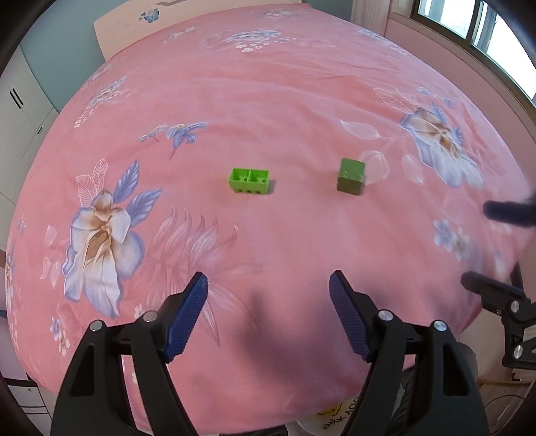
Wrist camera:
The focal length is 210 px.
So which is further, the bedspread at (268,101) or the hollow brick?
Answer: the bedspread
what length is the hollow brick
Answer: 46 mm
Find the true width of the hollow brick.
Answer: 27 mm
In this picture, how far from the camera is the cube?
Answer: 212 mm
